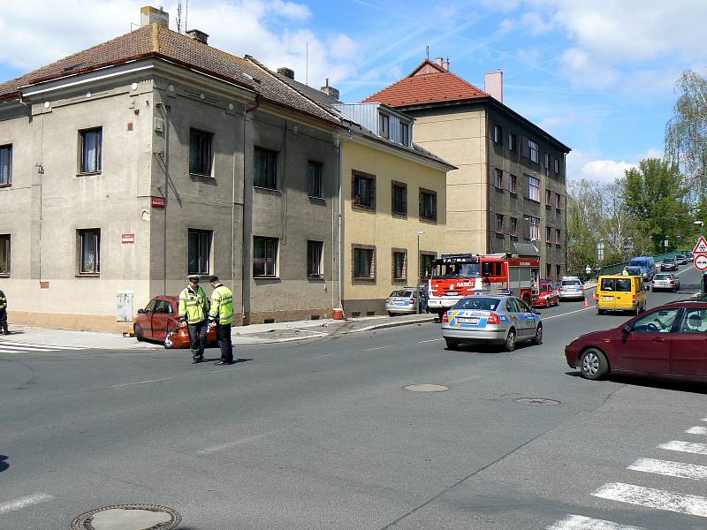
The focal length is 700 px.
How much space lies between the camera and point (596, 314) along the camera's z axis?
36.7 meters

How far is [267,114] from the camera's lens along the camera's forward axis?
27422 mm

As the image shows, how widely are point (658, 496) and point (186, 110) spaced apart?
2105 centimetres

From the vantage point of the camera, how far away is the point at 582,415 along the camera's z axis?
31.1 feet

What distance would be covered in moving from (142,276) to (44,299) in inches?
199

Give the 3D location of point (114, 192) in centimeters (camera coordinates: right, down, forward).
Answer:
(-799, -244, 2336)

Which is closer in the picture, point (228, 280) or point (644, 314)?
point (644, 314)

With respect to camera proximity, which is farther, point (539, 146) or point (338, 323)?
point (539, 146)

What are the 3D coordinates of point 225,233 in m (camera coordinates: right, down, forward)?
(-4.63, -1.14, 25.34)

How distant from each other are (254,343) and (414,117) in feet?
105

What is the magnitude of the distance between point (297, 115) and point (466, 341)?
1453cm

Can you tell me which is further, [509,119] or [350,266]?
[509,119]

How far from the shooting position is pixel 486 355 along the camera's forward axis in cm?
1705

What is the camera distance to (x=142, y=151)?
22750mm

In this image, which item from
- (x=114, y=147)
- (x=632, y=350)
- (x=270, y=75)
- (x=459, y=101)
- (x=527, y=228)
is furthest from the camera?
(x=527, y=228)

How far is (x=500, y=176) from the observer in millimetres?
50094

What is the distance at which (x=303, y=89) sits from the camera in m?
36.9

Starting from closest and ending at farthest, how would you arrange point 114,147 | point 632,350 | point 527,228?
1. point 632,350
2. point 114,147
3. point 527,228

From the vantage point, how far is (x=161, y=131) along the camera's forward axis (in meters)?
22.8

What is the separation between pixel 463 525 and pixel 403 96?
4786 centimetres

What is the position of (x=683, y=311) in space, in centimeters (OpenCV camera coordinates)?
(564, 79, 1194)

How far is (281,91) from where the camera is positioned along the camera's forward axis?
31.5 m

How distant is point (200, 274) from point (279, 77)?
14774mm
